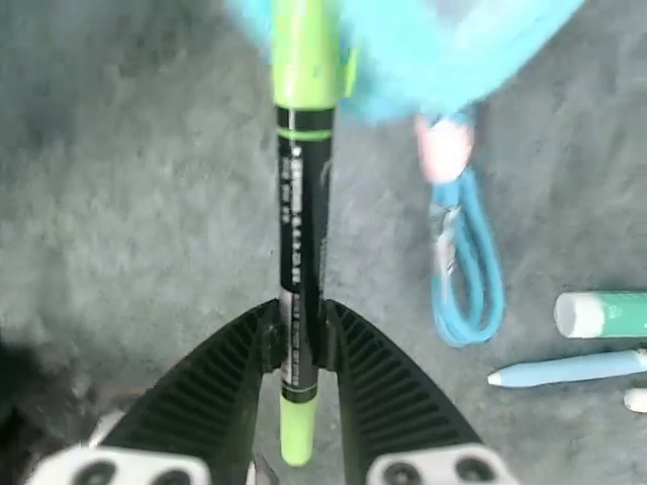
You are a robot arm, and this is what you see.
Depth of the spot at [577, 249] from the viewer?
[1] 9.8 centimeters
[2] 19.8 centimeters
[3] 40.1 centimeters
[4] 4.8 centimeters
2
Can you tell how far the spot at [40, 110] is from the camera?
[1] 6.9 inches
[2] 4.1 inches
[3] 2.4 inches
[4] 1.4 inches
1
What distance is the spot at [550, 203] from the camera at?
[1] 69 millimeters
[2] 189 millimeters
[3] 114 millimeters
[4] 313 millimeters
2
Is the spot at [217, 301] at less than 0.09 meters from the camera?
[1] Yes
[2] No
2
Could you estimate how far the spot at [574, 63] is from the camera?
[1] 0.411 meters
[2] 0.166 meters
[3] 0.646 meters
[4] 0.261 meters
2
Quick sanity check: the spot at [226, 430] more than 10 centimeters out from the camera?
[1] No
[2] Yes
1
